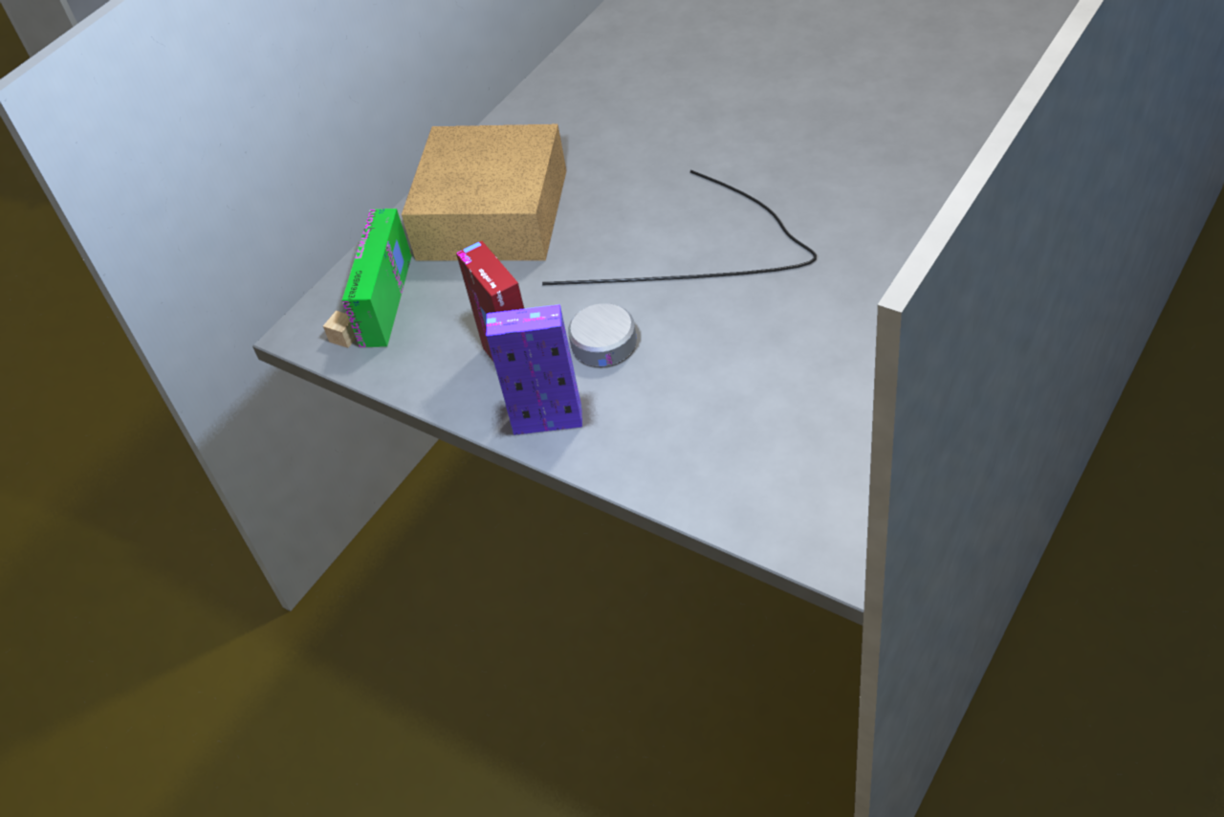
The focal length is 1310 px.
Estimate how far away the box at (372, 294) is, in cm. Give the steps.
True size ≈ 19.5 cm
Edge pixels: (359, 344), (395, 208)
Size in pixels = √((395 - 359)² + (344 - 208)²) = 141 px
Depth = focal length × true size / size in pixels = 1310 × 19.5 / 141 = 181.2 cm
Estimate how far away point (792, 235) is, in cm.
175.9
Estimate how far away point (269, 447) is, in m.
2.290
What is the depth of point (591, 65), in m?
2.083
